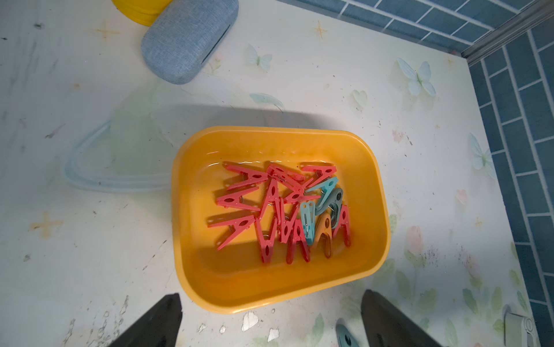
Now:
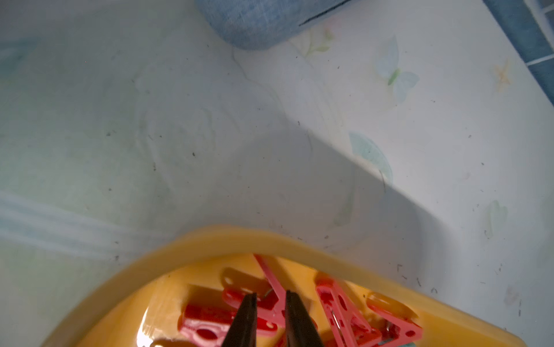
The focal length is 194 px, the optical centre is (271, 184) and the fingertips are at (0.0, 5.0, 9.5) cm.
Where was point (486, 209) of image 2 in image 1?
[350, 97]
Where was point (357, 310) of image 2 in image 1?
[296, 173]
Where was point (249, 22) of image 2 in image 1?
[182, 72]
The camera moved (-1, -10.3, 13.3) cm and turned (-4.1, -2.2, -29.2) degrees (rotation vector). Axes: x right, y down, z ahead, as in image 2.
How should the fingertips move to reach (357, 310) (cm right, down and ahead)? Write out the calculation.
Match in image 1: (296, 173)
Lens distortion: small
With the camera's turn undone = (296, 173) rotated by (4.1, 2.2, 29.2) degrees = (309, 175)
Shift in y = 175 - 310 = -135 px
Pixels from centre = 175 - 184 = -9 px
Depth = (focal length * move down - pixels from centre * move ahead) / shift = (194 * (-10.3) - (-9) * 13.3) / (-135) = (-1998.2 - (-119.7)) / (-135) = -1878.5 / (-135) = 13.9 cm
Right of the camera ~ 6.2 cm
Down from the camera ~ 8.5 cm
Offset = (right, down, depth) - fingertips = (6.2, 8.5, 13.9) - (0.0, 5.0, 9.5) = (6.2, 3.5, 4.4) cm
Between the fingers? no
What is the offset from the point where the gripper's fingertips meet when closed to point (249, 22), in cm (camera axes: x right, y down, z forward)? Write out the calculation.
Match in image 1: (182, 72)
Lens distortion: small
With the camera's turn undone = (182, 72) rotated by (4.1, 2.2, 29.2) degrees = (258, 25)
Shift in x = 258 - 249 = 9 px, too small to triangulate
Depth by eye ~ 8.6 cm
Right of the camera ~ -1.0 cm
Down from the camera ~ -6.7 cm
Offset = (right, down, depth) - fingertips = (-1.0, -6.7, 8.6) - (0.0, 5.0, 9.5) = (-1.0, -11.7, -0.9) cm
Between the fingers? no
